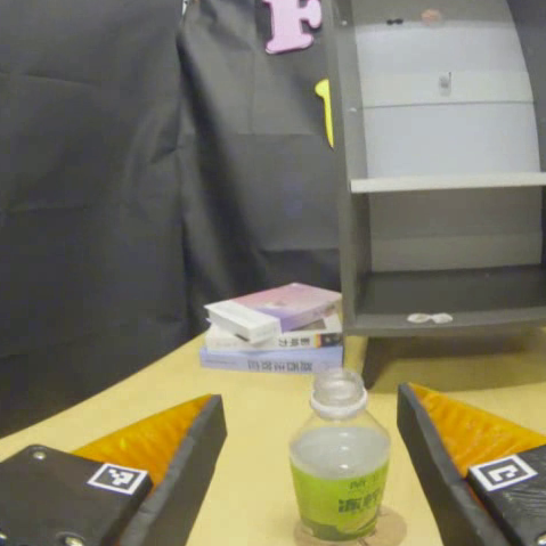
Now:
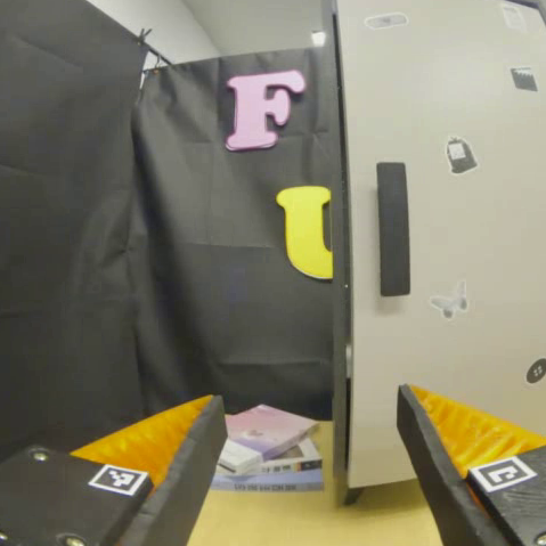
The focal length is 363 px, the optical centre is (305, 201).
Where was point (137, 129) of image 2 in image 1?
[182, 45]
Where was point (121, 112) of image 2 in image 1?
[166, 33]
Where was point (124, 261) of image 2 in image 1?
[173, 158]
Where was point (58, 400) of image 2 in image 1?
[104, 290]
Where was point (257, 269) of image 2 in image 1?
[298, 154]
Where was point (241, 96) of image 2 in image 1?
[276, 8]
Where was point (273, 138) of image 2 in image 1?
[308, 39]
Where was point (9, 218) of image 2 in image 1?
[62, 120]
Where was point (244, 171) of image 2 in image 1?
[283, 70]
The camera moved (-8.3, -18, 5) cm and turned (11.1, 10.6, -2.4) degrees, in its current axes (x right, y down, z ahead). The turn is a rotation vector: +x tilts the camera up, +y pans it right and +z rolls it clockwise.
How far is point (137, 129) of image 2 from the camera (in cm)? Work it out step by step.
Match in image 1: (182, 45)
Lens distortion: too large to triangulate
Depth ≈ 123.0 cm
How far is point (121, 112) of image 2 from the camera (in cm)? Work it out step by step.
Match in image 1: (166, 33)
Lens distortion: too large to triangulate
Depth ≈ 116.3 cm
